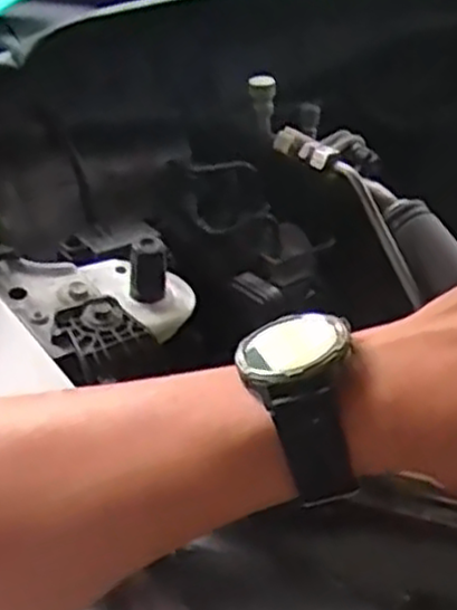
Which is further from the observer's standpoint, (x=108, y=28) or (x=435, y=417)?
(x=108, y=28)

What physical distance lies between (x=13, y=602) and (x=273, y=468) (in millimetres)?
114

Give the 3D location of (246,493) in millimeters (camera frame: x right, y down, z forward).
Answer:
(7, 75, 316)

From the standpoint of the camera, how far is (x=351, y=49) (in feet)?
2.460

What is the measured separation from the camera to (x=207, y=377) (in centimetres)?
33.5

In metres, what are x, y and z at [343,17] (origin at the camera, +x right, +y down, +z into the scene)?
(0.095, -0.232, 0.694)

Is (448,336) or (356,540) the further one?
(356,540)

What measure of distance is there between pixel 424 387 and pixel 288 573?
0.481 feet

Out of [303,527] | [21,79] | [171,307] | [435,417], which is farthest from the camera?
[21,79]

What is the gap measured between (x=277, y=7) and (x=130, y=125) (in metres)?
0.143

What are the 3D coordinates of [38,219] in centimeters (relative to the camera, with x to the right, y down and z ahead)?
(-12.6, -5.5, 56.9)

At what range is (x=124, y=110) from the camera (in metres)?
0.602

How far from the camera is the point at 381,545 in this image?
38.1 cm

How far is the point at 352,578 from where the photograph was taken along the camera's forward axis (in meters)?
0.391

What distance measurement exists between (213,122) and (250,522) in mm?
356

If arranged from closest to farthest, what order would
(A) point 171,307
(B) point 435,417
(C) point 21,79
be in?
(B) point 435,417, (A) point 171,307, (C) point 21,79

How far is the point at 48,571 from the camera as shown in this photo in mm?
313

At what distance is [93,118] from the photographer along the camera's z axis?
1.937 ft

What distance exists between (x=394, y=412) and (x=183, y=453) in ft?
0.271

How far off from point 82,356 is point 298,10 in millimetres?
362

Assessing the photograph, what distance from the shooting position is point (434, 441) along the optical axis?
1.003ft

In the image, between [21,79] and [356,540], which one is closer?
[356,540]

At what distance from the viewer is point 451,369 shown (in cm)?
30.4
